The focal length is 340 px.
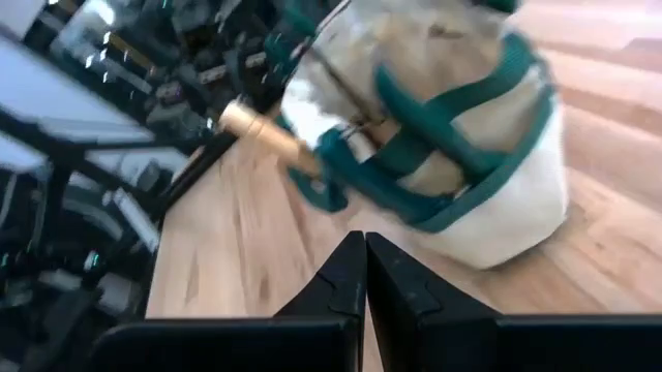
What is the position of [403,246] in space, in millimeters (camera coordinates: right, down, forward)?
(58, 52, 293)

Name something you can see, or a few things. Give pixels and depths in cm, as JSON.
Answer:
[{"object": "bag", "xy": [486, 176], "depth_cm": 15.0}]

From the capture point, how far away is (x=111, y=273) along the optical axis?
0.816 meters

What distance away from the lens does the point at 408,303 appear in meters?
0.063

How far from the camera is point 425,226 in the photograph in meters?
0.164

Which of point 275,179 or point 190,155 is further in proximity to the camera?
point 190,155

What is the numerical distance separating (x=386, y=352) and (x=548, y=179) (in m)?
0.138

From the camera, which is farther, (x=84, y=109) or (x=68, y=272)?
(x=84, y=109)

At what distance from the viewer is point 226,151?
74.5cm

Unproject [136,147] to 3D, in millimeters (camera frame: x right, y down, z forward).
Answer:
(-415, -81, 685)

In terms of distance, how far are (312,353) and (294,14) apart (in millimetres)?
297

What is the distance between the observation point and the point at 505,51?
0.142 m

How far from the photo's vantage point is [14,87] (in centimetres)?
273.1

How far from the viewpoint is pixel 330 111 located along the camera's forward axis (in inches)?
11.73

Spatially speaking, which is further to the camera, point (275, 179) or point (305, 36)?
point (275, 179)

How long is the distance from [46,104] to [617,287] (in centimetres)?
384.0

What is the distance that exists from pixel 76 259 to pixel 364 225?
0.798 m

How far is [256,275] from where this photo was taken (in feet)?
1.346
